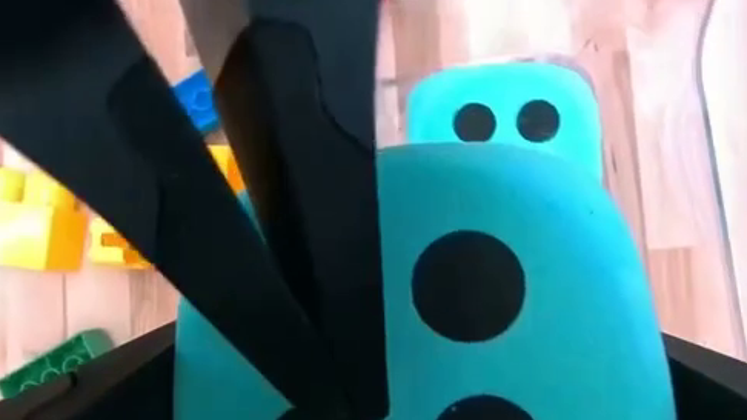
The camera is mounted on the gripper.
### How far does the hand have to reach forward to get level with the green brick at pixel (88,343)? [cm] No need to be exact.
16

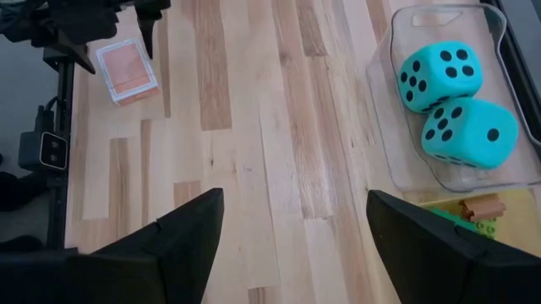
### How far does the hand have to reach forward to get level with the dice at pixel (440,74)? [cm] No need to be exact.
29

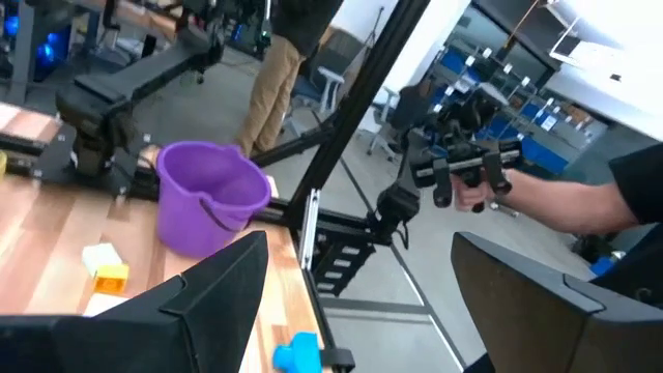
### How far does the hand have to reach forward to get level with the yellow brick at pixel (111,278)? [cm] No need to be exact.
24

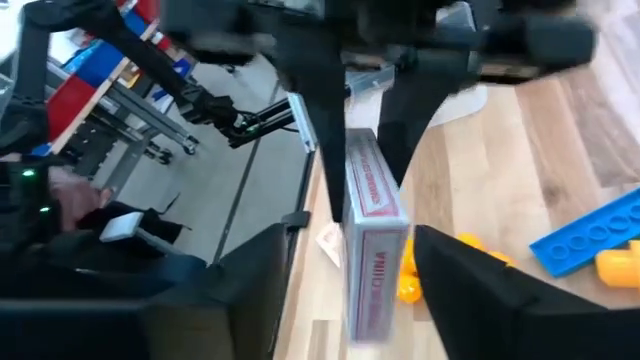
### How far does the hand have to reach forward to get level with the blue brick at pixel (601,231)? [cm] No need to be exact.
14

